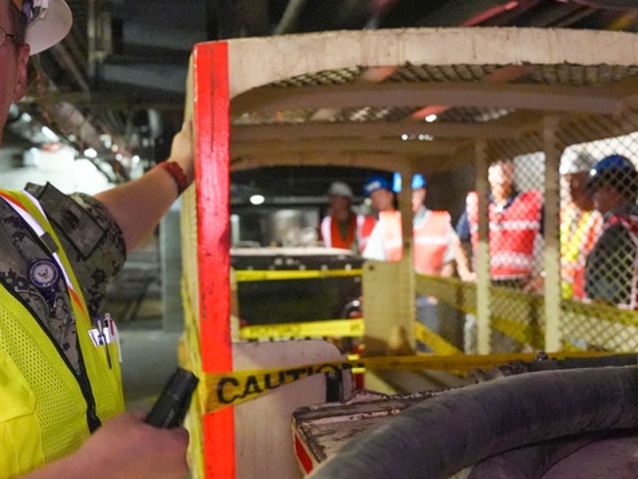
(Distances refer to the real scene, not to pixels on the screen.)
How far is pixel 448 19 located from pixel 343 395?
3.30 m

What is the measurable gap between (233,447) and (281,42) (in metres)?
1.22

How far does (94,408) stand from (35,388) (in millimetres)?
176

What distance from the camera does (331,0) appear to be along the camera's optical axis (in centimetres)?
506

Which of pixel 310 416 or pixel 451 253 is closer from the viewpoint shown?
pixel 310 416

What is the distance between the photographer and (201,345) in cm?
208

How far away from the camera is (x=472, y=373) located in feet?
5.74

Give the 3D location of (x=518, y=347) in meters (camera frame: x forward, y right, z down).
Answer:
(4.55, 1.28, 0.70)

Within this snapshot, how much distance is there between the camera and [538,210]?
19.2 ft

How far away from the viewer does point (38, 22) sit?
6.23 feet

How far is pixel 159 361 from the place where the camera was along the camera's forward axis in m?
9.98

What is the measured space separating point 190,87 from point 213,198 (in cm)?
51

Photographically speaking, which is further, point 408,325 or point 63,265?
point 408,325

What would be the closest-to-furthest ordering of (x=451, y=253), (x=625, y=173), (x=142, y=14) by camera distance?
(x=625, y=173)
(x=142, y=14)
(x=451, y=253)

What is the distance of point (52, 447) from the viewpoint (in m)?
1.26

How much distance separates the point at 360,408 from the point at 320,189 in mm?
12410

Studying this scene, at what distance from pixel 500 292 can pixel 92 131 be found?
671 centimetres

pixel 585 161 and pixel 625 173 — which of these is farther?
pixel 585 161

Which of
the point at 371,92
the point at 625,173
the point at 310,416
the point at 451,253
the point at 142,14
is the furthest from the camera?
the point at 451,253

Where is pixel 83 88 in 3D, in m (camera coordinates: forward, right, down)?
(6.24, -2.19, -1.40)

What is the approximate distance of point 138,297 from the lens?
16739 mm

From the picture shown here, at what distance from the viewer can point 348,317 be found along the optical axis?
6007 millimetres

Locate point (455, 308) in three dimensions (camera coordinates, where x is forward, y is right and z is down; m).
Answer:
(5.43, 1.05, 0.54)
